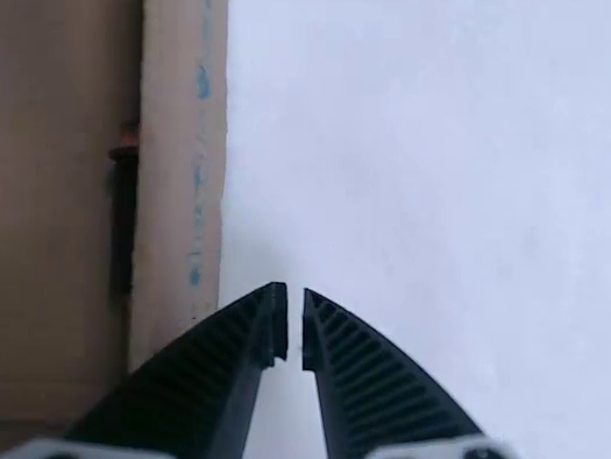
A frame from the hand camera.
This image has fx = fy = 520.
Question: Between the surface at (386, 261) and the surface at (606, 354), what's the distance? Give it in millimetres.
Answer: about 63 mm

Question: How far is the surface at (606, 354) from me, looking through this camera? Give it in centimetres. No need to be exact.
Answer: about 14 cm

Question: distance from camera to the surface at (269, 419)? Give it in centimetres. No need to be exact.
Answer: about 15 cm

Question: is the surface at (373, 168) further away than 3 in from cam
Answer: yes

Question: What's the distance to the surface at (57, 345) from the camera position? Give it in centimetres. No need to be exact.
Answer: about 15 cm

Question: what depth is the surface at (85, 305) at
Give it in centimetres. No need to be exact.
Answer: about 15 cm

